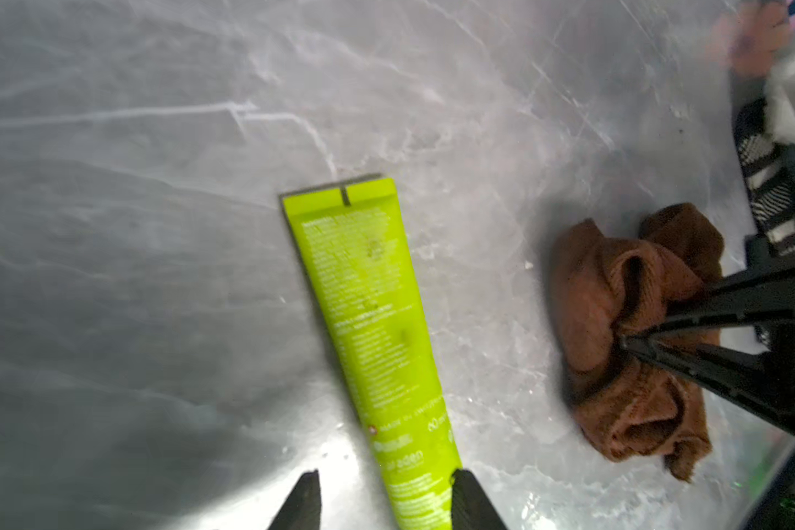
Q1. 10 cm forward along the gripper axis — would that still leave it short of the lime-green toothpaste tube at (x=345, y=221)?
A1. no

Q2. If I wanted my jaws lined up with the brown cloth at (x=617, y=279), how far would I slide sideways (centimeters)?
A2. My estimate is 9.9 cm to the right.

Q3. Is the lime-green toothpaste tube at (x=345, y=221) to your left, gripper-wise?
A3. yes

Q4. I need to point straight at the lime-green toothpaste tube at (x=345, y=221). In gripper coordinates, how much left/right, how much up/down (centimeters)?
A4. Move the gripper 1.8 cm to the left and 4.5 cm up.

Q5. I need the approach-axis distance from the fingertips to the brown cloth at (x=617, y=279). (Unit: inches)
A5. The brown cloth at (x=617, y=279) is 3.3 in ahead.

